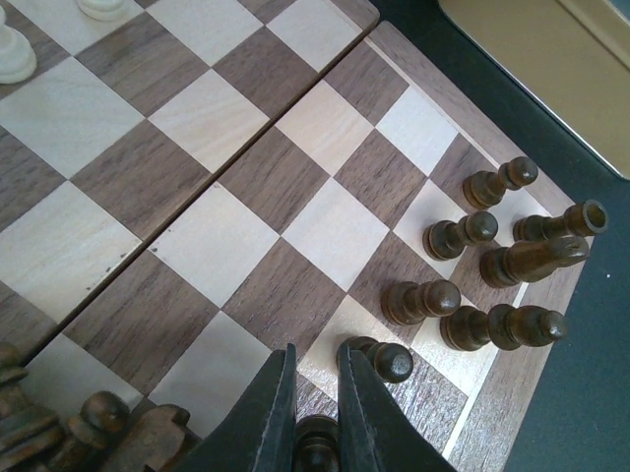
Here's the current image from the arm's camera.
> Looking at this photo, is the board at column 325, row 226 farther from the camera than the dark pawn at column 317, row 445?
yes
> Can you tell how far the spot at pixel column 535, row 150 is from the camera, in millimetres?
221 mm
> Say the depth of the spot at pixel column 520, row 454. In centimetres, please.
16.7 cm
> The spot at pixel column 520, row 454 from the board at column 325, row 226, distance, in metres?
0.135 m
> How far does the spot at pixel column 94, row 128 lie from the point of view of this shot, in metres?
0.118 m
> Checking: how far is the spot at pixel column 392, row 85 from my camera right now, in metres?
0.162 m
